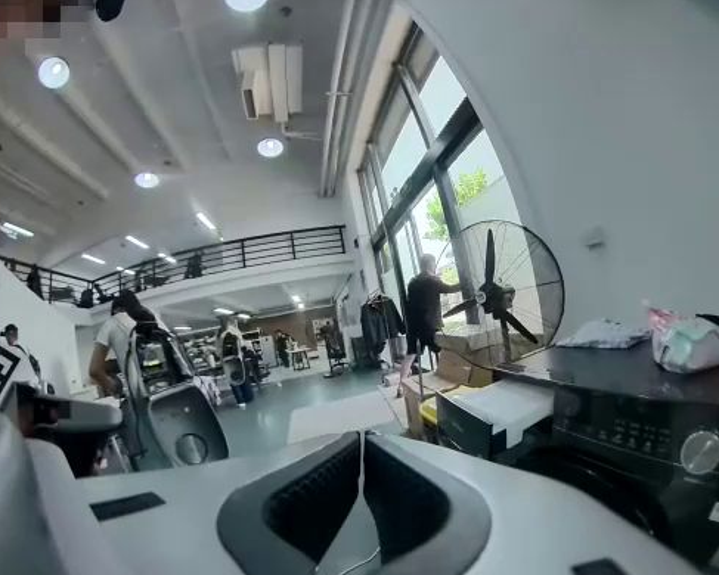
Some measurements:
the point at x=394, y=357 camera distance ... 4.1 m
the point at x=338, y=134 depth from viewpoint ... 4.1 m
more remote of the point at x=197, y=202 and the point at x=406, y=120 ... The point at x=197, y=202
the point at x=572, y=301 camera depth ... 0.9 m
